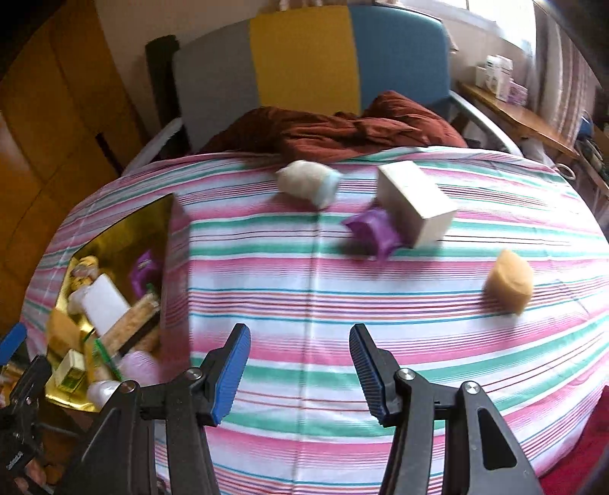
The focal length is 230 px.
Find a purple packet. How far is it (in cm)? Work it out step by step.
Pixel: (373, 232)
Opposite edges: (360, 213), (390, 254)
Apparent size = √((390 - 360)² + (254 - 213)²) = 51 px
Real size ≈ 5.5 cm
Distance from the camera = focal length × real size / apparent size = 230 × 5.5 / 51 = 24.8 cm
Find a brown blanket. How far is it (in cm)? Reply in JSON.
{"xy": [335, 130], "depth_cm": 33.1}
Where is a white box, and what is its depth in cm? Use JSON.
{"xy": [415, 202], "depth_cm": 21.9}
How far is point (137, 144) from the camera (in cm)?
102.4
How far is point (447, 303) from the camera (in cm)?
20.3
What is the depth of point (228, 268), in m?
0.26
